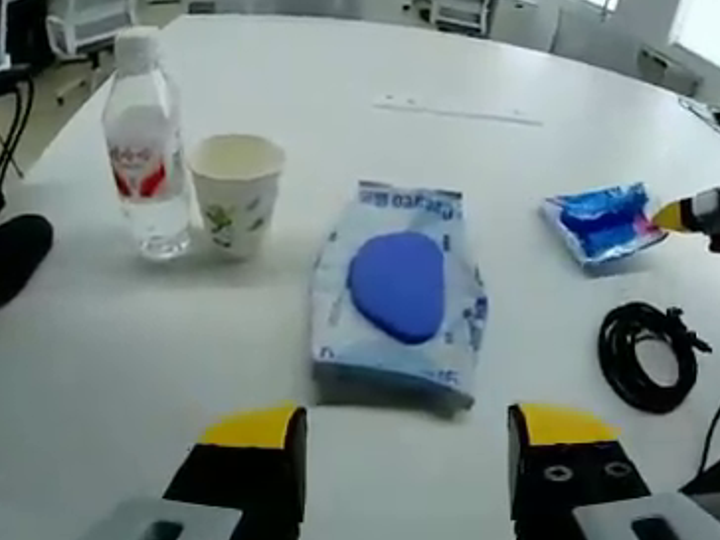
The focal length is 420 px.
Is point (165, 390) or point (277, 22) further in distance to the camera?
point (277, 22)

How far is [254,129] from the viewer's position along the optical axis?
0.48m

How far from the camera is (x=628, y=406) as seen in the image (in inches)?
10.25

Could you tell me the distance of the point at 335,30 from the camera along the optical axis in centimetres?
88.9

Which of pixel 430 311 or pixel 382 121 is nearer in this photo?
pixel 430 311

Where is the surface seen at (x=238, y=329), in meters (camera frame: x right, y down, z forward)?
(-0.085, 0.042, 0.280)

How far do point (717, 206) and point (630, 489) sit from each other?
37.1 cm

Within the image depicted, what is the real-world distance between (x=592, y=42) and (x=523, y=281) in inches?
75.00

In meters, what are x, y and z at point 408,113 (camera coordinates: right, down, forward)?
(0.068, -0.225, 0.572)

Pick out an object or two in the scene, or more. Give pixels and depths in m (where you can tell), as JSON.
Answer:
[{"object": "small blue packet", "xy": [604, 226], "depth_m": 0.379}, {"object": "coiled black cable", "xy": [649, 355]}, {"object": "paper cup", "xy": [236, 190], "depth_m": 0.272}, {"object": "clear water bottle", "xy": [145, 161]}, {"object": "black mouse", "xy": [10, 260]}, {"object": "white round table", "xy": [357, 72], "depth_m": 0.677}]

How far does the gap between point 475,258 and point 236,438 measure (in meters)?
0.30

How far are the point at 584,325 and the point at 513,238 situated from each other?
0.12m

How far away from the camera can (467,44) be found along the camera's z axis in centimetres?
97.9

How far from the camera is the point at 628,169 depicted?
0.56 metres

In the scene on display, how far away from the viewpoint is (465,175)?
0.47 metres

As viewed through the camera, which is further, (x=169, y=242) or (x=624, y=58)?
(x=624, y=58)

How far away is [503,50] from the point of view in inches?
39.61

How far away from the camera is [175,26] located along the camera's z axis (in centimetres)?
82.8
